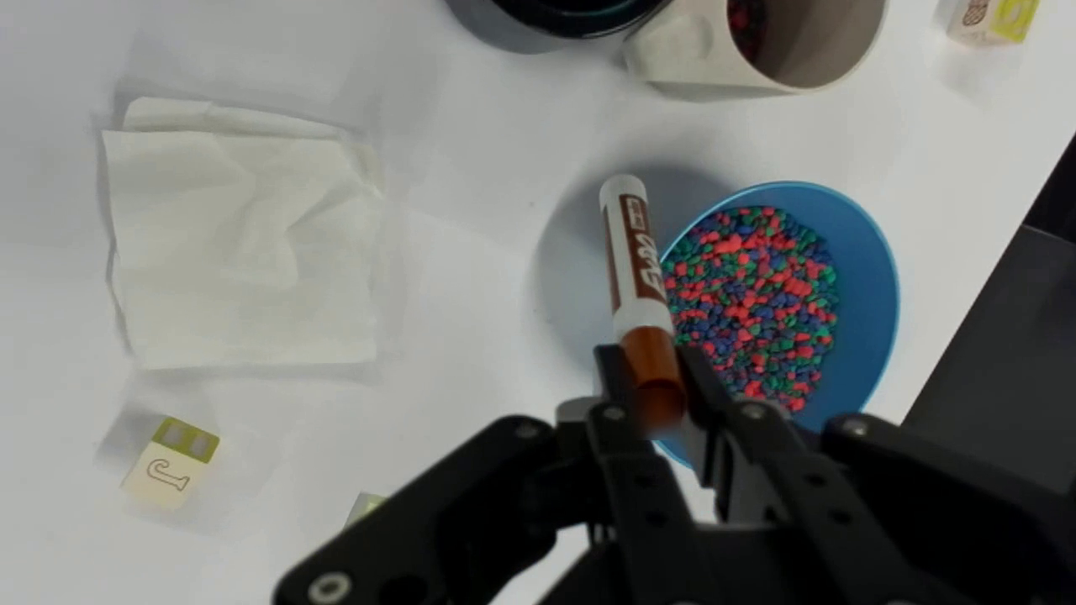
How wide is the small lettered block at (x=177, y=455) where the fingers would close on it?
The real-world width of the small lettered block at (x=177, y=455) is close to 3.0 centimeters.

